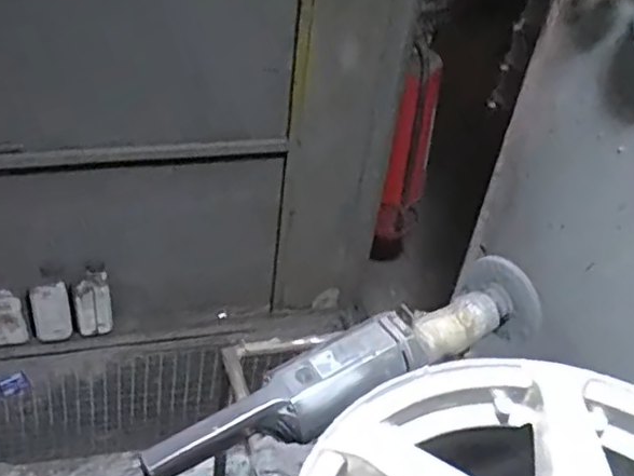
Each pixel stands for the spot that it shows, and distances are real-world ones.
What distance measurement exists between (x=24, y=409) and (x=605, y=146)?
1.406 meters

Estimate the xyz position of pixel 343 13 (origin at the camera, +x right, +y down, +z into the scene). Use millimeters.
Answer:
(57, -524, 1608)

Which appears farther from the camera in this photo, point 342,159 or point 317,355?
point 342,159

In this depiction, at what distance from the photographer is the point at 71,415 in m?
1.516

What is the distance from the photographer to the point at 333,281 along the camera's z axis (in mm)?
1897

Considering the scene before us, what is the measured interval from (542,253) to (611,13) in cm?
34.7

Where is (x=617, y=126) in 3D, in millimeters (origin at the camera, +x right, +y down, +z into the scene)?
(395, -144, 921)

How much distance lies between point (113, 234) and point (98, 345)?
306 mm

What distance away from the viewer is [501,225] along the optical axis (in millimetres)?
1152

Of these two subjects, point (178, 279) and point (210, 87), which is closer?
point (210, 87)

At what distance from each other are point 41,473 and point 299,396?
0.982 m

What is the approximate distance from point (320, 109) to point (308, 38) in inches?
8.36

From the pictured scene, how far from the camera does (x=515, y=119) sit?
3.628 feet

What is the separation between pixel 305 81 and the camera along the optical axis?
163.7 cm

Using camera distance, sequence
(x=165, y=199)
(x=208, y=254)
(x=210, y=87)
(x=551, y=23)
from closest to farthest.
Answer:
1. (x=551, y=23)
2. (x=210, y=87)
3. (x=165, y=199)
4. (x=208, y=254)

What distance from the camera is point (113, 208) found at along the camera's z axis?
162.1 centimetres

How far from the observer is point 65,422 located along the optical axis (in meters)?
1.496

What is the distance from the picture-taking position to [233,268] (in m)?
1.828

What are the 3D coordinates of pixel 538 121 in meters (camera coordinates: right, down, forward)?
(0.338, -0.176, 1.063)

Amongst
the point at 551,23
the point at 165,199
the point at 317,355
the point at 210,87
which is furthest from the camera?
the point at 165,199

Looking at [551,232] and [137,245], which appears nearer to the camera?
[551,232]

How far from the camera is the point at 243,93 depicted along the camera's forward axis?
158.4cm

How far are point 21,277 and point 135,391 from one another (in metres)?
0.420
